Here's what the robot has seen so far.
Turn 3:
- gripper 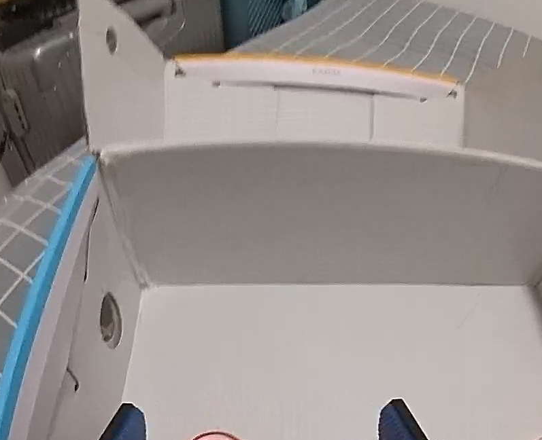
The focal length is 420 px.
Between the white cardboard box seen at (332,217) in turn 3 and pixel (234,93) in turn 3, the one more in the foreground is the white cardboard box seen at (332,217) in turn 3.
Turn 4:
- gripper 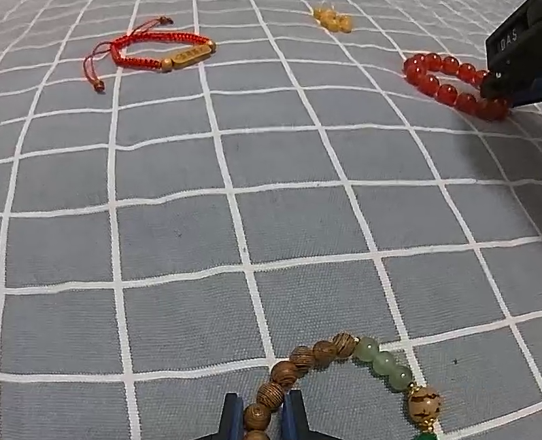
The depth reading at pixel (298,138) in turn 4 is 195 millimetres.
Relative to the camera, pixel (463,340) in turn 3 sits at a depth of 267 millimetres.
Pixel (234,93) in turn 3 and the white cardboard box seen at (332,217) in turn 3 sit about 237 millimetres from each other.
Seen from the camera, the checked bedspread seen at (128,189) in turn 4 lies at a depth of 170 millimetres.
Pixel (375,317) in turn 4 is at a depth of 142 millimetres.
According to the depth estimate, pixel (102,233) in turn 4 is 156 millimetres from the camera.
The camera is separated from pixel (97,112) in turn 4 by 203 millimetres.
